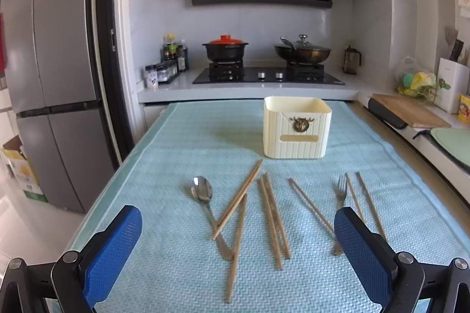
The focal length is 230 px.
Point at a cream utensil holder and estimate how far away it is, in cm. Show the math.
Pixel: (295, 123)
Edges: (263, 127), (329, 128)
Apparent span = sqrt((329 - 263)^2 + (128 - 127)^2) = 66 px
Physical span: about 16.1 cm
Distance = focal length * physical span / apparent span = 230 * 16.1 / 66 = 56.1 cm
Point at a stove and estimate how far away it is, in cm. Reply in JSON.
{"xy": [218, 71], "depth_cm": 117.3}
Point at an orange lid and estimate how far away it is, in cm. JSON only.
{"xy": [224, 39], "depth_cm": 114.5}
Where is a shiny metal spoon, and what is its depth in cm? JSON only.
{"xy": [202, 191], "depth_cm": 44.0}
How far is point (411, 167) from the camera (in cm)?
50.6
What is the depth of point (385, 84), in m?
1.020
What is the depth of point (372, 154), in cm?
57.7
